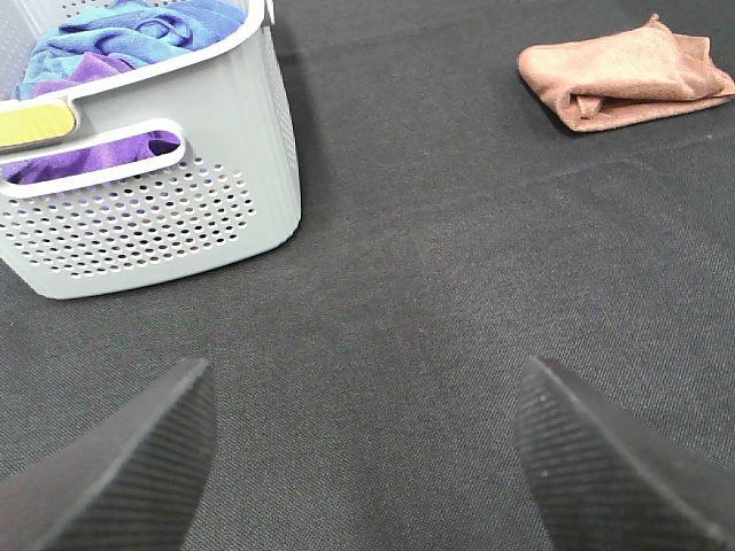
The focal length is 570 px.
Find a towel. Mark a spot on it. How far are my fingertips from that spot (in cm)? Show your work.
Where the fingertips would meet: pixel (365, 399), depth ~ 12.1 cm
Towel: pixel (625, 72), depth ~ 54.3 cm
Ahead = object depth - fingertip depth = 54.3 - 12.1 = 42.2 cm
Right of the fingertips ~ 24.7 cm
Down from the fingertips ~ -20.1 cm
Total distance = sqrt(ahead**2 + right**2 + down**2) = sqrt(42.2**2 + 24.7**2 + (-20.1)**2) = 52.9 cm
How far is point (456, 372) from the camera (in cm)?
39.5
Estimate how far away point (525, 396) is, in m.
0.116
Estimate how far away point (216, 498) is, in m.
0.358
